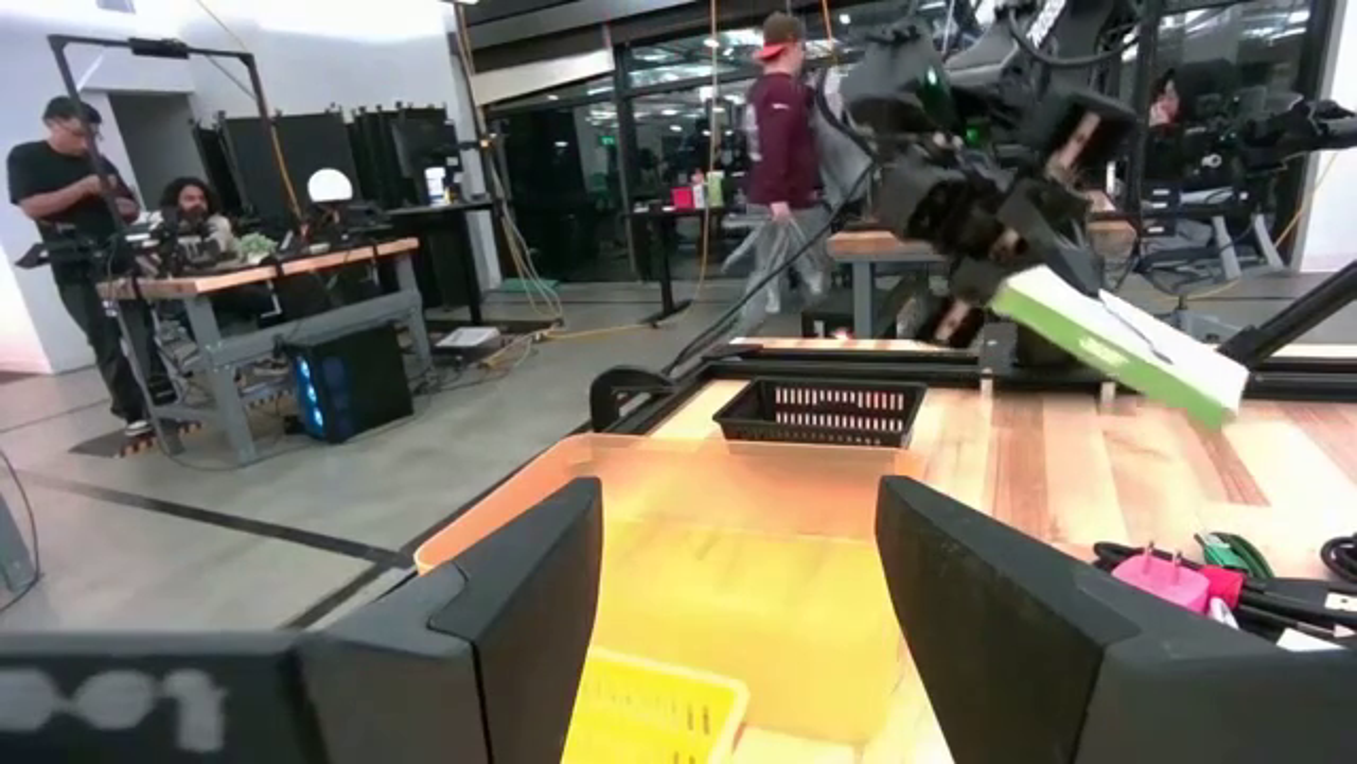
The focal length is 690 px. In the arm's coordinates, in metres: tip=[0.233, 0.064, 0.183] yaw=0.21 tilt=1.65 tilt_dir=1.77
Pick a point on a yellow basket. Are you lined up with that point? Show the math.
Yellow basket: at (658, 712)
Spot straight below the gripper: below the image
Gap right in the image ≈ -0.033 m
Gap up in the image ≈ 0.137 m
Image right, in the arm's axes = (cos(yaw), sin(yaw)) = (cos(0.21), sin(0.21)) = (0.978, 0.208)
Image up, in the arm's axes = (-sin(yaw), cos(yaw)) = (-0.208, 0.978)
Move = gap right × image right + gap up × image up = -0.033 × (0.978, 0.208) + 0.137 × (-0.208, 0.978) = (-0.061, 0.127) m
Target = tip + move = (0.233, 0.064) + (-0.061, 0.127) = (0.172, 0.191) m
Length of the move = √((-0.061)² + 0.127²) = 0.141 m
Lined up (within 0.02 m)? 0.141 ≥ 0.02, so no
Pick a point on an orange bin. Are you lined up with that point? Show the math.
Orange bin: at (743, 591)
Spot straight below the gripper: below the image
Gap right in the image ≈ 0.011 m
Gap up in the image ≈ 0.274 m
Image right, in the arm's axes = (cos(yaw), sin(yaw)) = (cos(0.21), sin(0.21)) = (0.978, 0.208)
Image up, in the arm's axes = (-sin(yaw), cos(yaw)) = (-0.208, 0.978)
Move = gap right × image right + gap up × image up = 0.011 × (0.978, 0.208) + 0.274 × (-0.208, 0.978) = (-0.046, 0.270) m
Target = tip + move = (0.233, 0.064) + (-0.046, 0.270) = (0.187, 0.334) m
Length of the move = √((-0.046)² + 0.270²) = 0.274 m
Lined up (within 0.02 m)? 0.274 ≥ 0.02, so no
